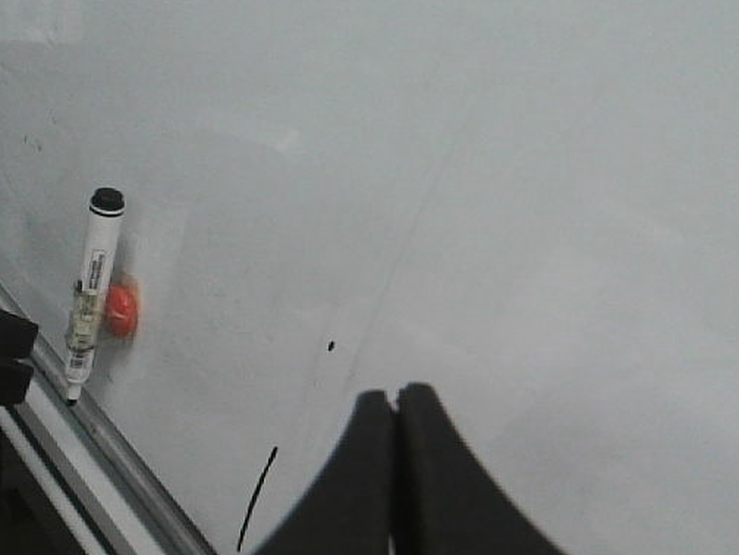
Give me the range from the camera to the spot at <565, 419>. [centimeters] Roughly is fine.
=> 22 centimeters
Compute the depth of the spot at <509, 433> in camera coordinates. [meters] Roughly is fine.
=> 0.24 meters
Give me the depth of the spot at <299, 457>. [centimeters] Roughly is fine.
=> 31 centimeters
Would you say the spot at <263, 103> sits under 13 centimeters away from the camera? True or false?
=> false
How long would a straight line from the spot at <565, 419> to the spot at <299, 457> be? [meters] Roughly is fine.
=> 0.13 meters
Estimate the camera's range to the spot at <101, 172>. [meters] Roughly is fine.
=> 0.39 meters
